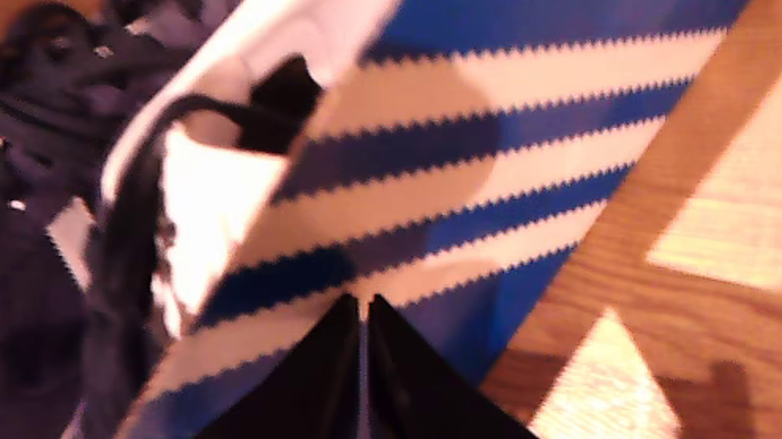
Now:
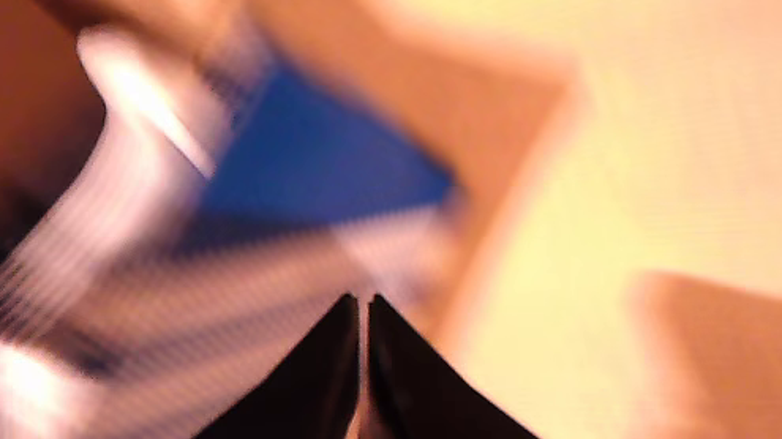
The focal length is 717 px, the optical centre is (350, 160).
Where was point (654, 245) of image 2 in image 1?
out of view
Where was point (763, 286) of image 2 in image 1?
out of view
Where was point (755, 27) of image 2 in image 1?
out of view
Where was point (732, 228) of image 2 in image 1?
out of view
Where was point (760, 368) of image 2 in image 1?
out of view
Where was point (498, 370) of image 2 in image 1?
[740, 166]
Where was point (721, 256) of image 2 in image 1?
out of view
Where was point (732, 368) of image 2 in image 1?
out of view
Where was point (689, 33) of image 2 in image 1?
out of view
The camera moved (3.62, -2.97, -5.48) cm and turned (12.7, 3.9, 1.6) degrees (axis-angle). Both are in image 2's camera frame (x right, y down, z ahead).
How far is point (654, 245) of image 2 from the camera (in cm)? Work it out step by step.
Same point in image 1: out of view, so can't triangulate
Depth ≈ 22.0 cm
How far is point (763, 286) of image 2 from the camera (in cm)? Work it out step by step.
Same point in image 1: out of view, so can't triangulate
Depth ≈ 20.0 cm
